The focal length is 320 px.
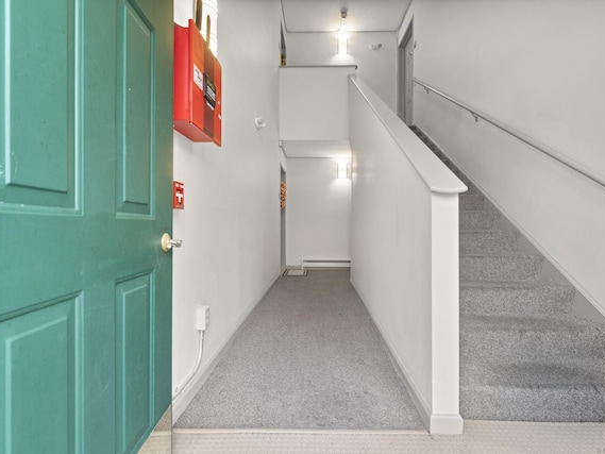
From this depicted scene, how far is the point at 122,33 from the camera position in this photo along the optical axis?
0.89 m

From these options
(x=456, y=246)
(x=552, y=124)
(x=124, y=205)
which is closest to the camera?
(x=124, y=205)

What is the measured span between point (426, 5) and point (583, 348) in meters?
4.65

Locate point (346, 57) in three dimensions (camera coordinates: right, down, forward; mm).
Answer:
(843, -3242, 6101)

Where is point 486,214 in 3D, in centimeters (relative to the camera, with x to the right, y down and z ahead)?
(157, -11, 268)

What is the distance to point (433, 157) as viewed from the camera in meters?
1.61

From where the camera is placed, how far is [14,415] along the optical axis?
562mm

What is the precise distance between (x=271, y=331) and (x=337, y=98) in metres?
3.50

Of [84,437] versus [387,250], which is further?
[387,250]

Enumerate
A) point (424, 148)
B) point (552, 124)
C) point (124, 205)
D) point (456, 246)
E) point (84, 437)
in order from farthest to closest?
1. point (552, 124)
2. point (424, 148)
3. point (456, 246)
4. point (124, 205)
5. point (84, 437)

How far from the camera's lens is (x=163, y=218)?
3.76 feet

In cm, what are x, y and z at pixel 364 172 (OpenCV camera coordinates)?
(61, -53, 313)

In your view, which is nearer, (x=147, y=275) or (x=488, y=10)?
(x=147, y=275)

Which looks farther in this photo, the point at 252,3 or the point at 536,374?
the point at 252,3

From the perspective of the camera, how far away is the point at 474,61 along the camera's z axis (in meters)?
3.09

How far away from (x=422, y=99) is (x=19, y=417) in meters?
5.17

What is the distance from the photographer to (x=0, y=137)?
542mm

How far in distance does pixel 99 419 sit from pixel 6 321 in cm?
38

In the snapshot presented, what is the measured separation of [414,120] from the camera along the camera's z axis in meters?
5.07

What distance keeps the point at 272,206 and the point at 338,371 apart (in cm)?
279

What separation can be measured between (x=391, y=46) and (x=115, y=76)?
6421mm

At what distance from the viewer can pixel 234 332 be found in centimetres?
234

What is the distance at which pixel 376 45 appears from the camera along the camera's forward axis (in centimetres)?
600
